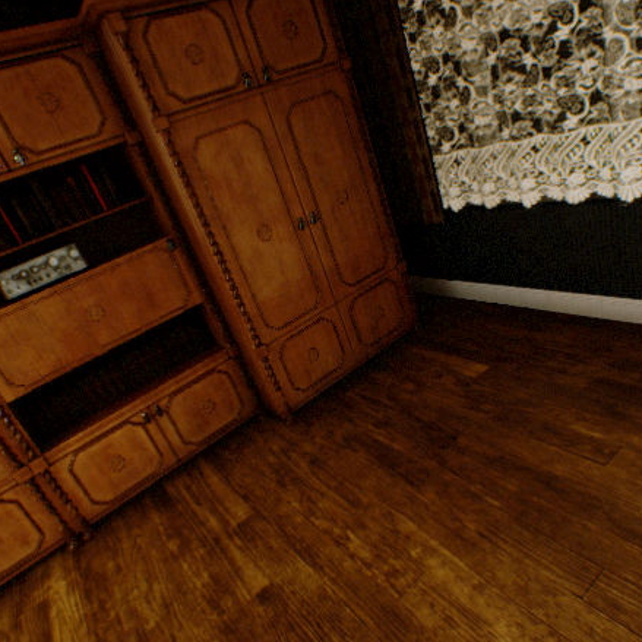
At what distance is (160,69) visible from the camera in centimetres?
243

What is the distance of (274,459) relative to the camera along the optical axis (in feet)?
9.59

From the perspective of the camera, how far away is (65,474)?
2.72 meters

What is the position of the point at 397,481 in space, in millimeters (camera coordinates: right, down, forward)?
(393, 836, 2418)

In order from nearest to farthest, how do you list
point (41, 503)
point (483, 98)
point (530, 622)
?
1. point (530, 622)
2. point (41, 503)
3. point (483, 98)

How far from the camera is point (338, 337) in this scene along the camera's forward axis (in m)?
3.33

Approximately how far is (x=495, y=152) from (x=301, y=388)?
84.3 inches

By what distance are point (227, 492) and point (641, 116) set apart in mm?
11672

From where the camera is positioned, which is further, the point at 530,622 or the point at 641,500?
the point at 641,500

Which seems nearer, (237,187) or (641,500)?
(641,500)

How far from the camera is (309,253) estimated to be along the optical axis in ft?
10.2

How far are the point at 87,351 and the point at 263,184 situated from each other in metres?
1.42

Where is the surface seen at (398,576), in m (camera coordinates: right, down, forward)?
(0.32, 1.07, 1.94)

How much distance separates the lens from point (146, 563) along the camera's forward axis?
248cm

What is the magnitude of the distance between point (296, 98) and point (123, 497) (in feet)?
8.87

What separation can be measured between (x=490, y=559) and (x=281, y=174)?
2327mm

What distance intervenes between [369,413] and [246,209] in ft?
4.89

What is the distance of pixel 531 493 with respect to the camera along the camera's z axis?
209cm

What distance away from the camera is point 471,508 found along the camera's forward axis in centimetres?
212

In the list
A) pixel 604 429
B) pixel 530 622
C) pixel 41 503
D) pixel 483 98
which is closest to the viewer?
pixel 530 622

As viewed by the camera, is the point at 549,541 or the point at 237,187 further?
the point at 237,187

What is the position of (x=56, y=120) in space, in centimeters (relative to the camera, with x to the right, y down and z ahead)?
(-138, -104, 245)

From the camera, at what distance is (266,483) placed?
9.01 ft
